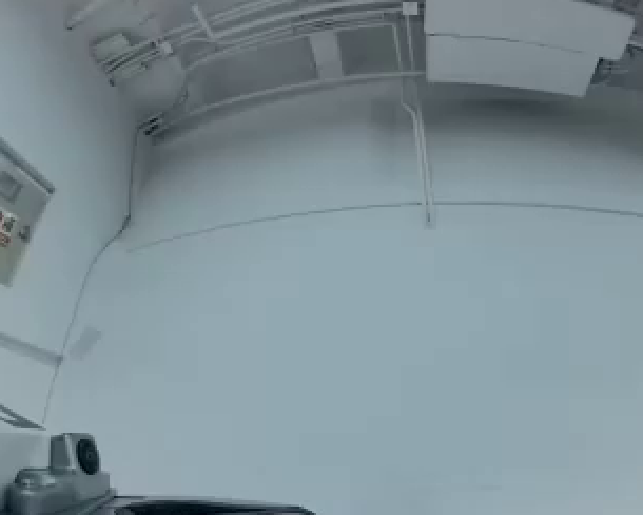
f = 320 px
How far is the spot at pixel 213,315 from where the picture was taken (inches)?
Depth: 55 inches.
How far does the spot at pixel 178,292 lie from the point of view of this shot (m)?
Approximately 1.55 meters.
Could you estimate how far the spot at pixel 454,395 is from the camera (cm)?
Depth: 89 centimeters.
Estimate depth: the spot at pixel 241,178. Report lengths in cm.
I'd estimate 180 centimeters.
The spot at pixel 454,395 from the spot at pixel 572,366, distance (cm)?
Somewhere around 44 centimeters.
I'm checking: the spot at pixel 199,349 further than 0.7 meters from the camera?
yep
